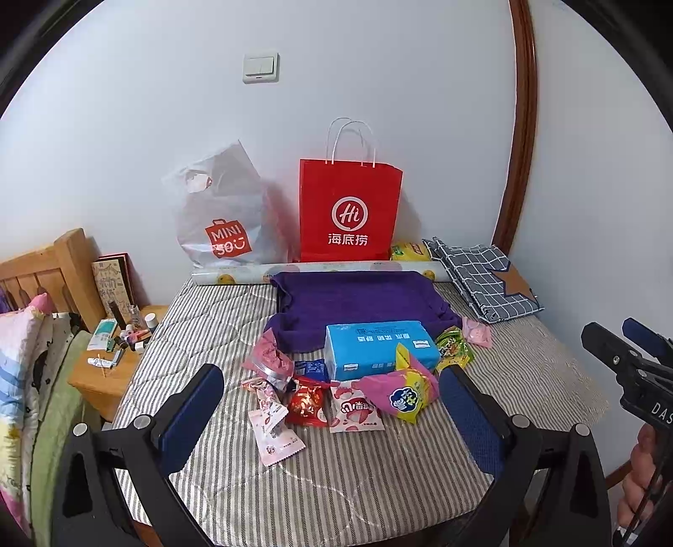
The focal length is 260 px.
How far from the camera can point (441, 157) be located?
2.050 ft

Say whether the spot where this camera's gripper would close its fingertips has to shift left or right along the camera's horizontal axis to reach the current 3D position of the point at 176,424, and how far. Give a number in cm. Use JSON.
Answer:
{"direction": "left", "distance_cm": 5.0}

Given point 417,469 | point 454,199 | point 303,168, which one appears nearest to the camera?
point 417,469

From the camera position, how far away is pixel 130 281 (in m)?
0.683

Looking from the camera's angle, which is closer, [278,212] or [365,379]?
[365,379]

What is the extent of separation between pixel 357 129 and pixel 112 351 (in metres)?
0.931

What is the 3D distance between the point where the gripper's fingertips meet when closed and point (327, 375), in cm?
24.0

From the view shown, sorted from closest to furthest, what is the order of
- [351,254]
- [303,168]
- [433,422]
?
[433,422] → [303,168] → [351,254]

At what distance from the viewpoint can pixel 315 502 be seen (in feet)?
0.682

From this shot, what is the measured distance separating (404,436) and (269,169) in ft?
2.095

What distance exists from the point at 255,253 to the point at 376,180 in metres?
0.323

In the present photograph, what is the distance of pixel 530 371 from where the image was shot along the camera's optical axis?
0.373 m

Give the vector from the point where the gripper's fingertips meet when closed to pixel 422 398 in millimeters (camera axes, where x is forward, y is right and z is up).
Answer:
(151, 109, -93)

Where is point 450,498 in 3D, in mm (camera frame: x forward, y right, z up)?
(204, 136, -237)

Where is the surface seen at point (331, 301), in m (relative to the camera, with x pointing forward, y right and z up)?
(0.536, -0.001, -0.018)

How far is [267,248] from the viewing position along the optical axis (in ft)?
1.897

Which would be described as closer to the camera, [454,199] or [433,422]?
[433,422]

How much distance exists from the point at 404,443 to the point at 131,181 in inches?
34.75

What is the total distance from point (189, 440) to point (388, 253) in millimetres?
635

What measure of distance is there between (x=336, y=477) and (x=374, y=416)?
0.310 feet

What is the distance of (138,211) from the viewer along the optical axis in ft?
1.911

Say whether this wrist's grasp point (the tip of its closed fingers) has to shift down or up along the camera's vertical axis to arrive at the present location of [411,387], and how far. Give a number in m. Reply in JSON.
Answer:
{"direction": "down", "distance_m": 0.076}

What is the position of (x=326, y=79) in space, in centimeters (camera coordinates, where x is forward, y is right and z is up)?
(47.9, -1.4, 52.5)

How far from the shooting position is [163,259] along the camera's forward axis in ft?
2.239

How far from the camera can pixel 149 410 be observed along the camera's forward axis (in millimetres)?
271

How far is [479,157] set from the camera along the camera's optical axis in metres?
0.627

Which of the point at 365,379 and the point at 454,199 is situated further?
the point at 454,199
